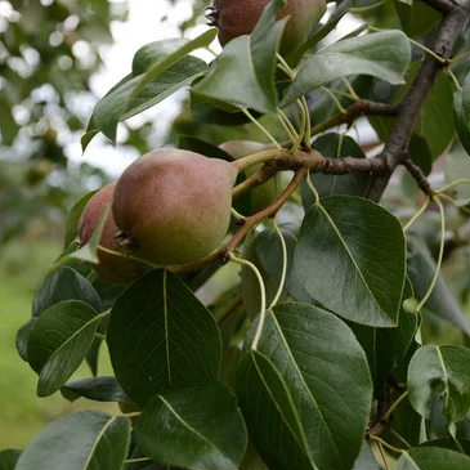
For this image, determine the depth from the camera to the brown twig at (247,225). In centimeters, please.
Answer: 46.2 cm
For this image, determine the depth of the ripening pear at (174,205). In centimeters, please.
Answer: 42.4 cm
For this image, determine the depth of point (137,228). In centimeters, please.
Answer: 42.3 cm
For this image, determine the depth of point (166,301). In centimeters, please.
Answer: 45.1 cm
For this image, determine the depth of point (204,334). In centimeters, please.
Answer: 44.6 cm
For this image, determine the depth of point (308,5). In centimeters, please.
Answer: 49.4 cm
